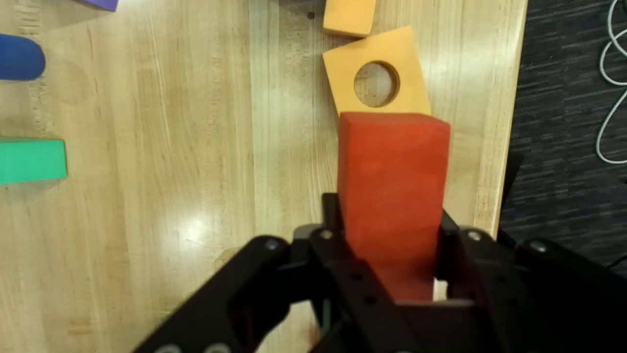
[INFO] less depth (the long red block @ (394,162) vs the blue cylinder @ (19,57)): The long red block.
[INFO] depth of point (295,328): 15.1 in.
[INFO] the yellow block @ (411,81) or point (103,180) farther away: Point (103,180).
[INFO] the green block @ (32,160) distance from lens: 13.0 in.
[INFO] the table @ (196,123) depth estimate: 13.2 in.
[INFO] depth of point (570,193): 53.2 in.
